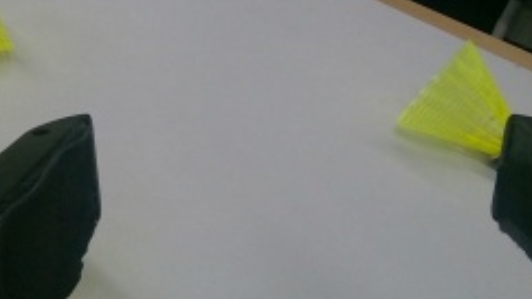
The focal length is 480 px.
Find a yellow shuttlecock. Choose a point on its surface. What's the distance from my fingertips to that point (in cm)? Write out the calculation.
Where the fingertips would meet: at (294, 133), depth ~ 11.2 cm
Yellow shuttlecock: at (460, 111), depth ~ 27.5 cm
Forward = object depth - fingertip depth = 27.5 - 11.2 = 16.3 cm
Right of the fingertips ~ 10.9 cm
Down from the fingertips ~ -0.3 cm
Distance = sqrt(forward**2 + right**2 + down**2) = sqrt(16.3**2 + 10.9**2 + (-0.3)**2) = 19.6 cm
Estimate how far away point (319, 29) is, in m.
0.396
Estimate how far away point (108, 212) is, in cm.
20.5
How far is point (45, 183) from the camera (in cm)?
7.2
